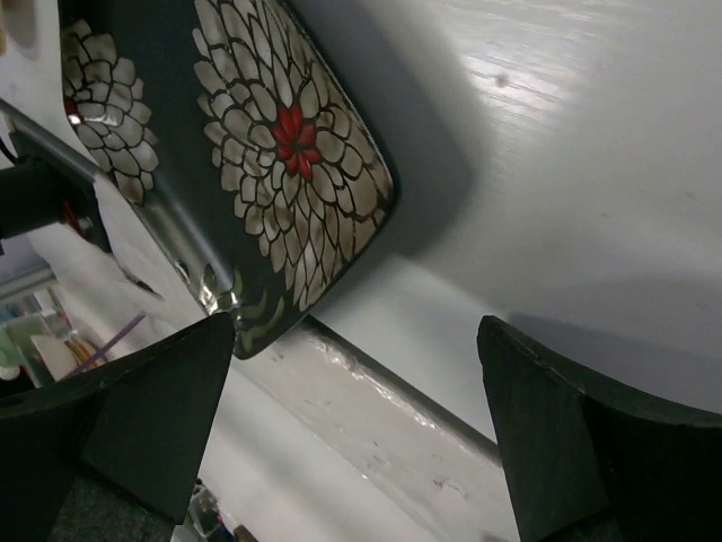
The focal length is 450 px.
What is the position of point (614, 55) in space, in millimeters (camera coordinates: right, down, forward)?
(55, -48, 99)

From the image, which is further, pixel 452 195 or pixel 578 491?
pixel 452 195

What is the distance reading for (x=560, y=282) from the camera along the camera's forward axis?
0.133m

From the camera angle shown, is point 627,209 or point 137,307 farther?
point 137,307

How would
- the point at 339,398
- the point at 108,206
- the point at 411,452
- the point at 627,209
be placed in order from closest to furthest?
the point at 627,209
the point at 411,452
the point at 339,398
the point at 108,206

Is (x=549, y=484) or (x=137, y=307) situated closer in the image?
(x=549, y=484)

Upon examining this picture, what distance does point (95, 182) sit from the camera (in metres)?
0.371

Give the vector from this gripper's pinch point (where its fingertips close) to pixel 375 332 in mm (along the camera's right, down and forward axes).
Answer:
(8, 11, 58)

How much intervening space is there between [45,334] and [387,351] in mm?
838

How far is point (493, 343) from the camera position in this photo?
130mm

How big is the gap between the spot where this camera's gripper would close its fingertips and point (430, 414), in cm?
8.1

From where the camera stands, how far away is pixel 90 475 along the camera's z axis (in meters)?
0.076

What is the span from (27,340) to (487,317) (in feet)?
2.913

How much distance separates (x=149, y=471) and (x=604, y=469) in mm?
89

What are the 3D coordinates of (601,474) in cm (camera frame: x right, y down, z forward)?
(3.6, 3.2, 6.8)

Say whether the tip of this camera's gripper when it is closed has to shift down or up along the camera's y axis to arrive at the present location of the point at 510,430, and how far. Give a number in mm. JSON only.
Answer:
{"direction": "down", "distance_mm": 23}

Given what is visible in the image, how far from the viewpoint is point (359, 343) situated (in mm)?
220

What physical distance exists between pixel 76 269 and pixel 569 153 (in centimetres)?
68.7

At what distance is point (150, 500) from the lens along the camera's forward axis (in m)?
0.095

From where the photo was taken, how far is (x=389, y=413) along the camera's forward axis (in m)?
0.225

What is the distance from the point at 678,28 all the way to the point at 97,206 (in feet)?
1.395

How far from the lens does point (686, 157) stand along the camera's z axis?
99mm

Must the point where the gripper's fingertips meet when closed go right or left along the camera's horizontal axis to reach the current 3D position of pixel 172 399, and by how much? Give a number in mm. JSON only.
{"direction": "left", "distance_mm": 42}

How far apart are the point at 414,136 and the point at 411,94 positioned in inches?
0.51

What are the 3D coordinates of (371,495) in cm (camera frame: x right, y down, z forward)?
(0.1, 14.8, 28.9)

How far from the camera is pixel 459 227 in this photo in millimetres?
149

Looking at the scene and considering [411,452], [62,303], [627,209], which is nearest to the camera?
[627,209]
